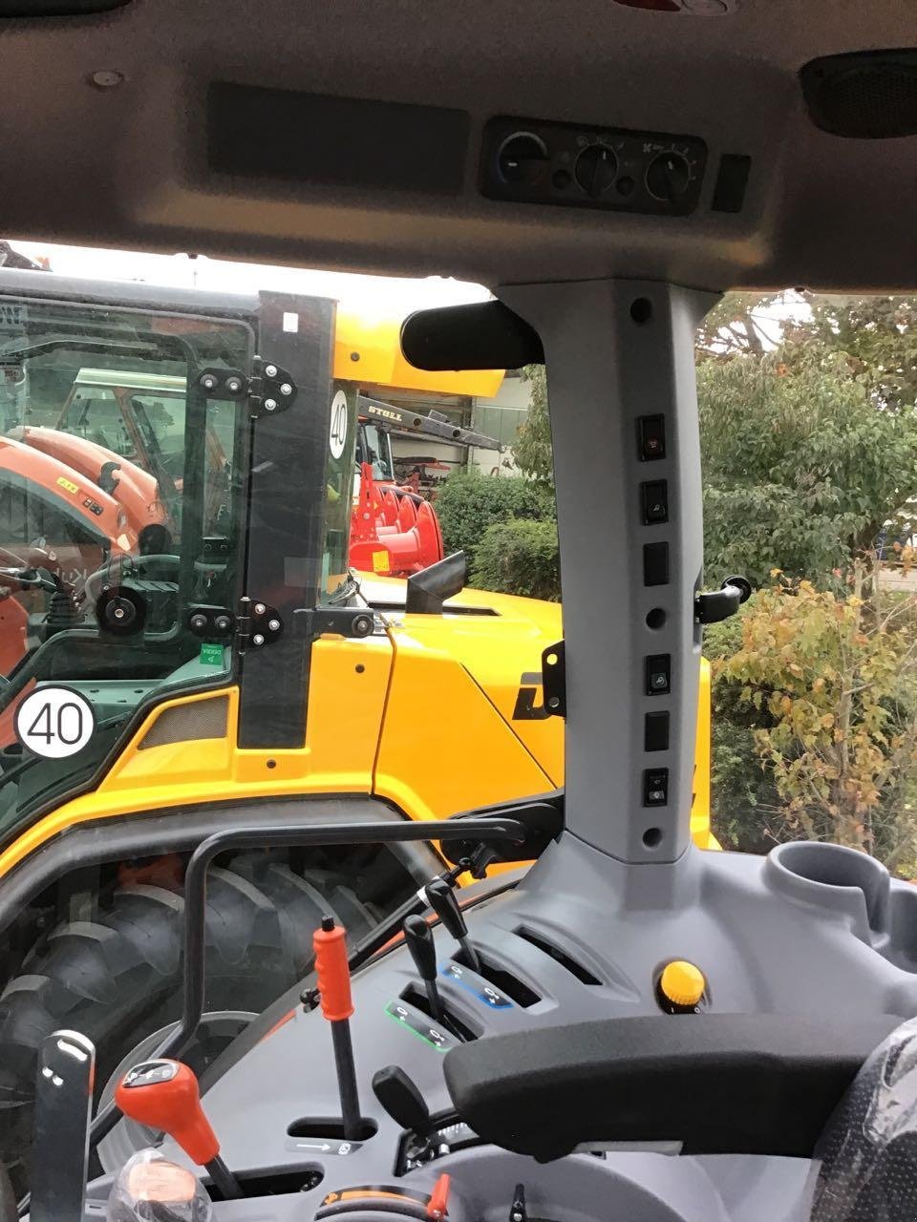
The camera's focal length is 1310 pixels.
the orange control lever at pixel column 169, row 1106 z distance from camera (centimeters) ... 102
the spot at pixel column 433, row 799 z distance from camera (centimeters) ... 178
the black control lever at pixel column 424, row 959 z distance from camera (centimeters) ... 124
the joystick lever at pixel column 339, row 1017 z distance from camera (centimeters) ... 114
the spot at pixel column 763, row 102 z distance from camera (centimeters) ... 102
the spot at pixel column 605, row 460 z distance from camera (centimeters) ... 126
